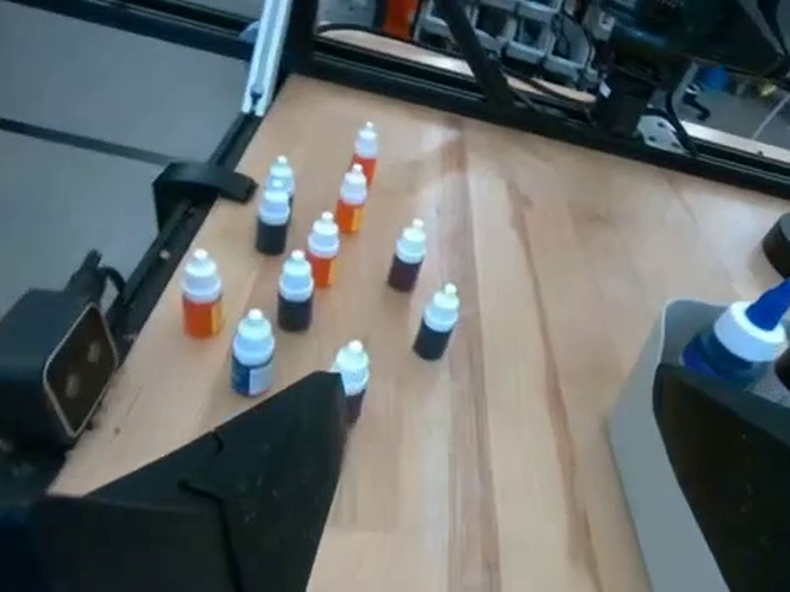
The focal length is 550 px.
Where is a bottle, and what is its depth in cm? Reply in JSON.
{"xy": [731, 352], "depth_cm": 25.1}
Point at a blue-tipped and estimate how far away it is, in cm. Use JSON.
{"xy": [765, 312], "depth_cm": 24.4}
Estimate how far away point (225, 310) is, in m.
0.30
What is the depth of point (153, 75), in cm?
211.2
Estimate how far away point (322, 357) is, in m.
0.29
